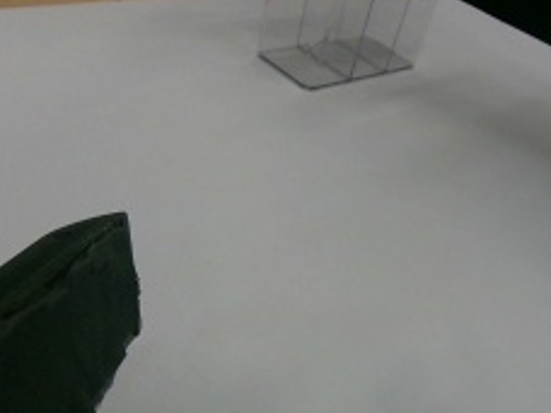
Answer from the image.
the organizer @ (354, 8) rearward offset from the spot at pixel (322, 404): 16.0 cm
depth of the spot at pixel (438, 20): 54.3 cm
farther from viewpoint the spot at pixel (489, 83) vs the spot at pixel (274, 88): the spot at pixel (489, 83)
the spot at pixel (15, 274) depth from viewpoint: 7.0 cm
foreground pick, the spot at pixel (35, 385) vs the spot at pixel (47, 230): the spot at pixel (35, 385)
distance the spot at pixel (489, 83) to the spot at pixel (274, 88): 20.5 cm
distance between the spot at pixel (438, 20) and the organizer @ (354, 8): 24.5 cm
